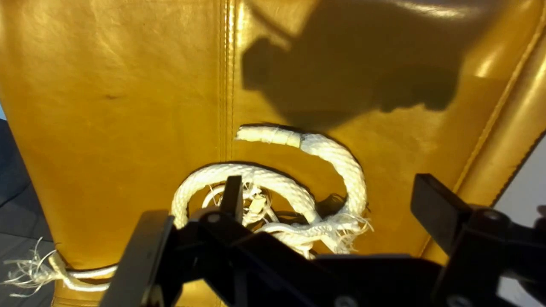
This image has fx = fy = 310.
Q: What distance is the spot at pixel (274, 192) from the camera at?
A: Approx. 31.1 cm.
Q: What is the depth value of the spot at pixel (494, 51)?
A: Approx. 22.8 cm.
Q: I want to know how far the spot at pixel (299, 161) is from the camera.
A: Approx. 29.4 cm.
